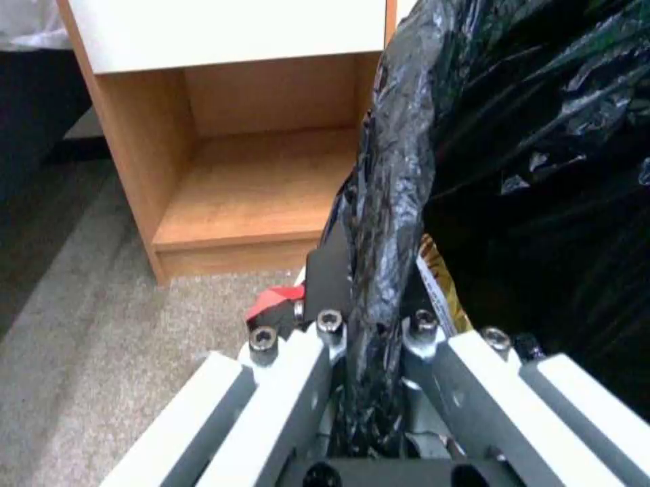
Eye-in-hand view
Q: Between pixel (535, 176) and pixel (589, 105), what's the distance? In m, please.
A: That's roughly 0.033 m.
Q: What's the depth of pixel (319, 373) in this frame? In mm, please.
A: 86 mm or so.
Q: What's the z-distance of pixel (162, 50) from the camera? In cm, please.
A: Close to 40.4 cm.
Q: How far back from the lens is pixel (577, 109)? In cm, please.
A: Estimated at 15.7 cm.
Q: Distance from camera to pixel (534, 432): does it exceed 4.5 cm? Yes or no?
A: Yes.
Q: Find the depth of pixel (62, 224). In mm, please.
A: About 698 mm.
